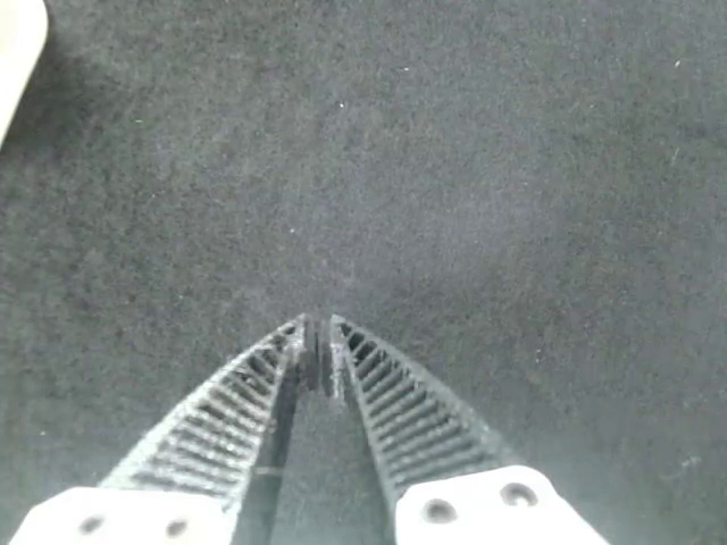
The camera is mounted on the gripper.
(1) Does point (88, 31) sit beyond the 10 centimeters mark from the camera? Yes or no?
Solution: Yes.
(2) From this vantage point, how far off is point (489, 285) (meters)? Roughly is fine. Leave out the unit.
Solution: 0.17
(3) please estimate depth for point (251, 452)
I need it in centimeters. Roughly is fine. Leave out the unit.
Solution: 9
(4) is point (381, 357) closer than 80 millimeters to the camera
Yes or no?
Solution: No.
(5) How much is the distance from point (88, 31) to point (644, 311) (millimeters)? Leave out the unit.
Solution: 200
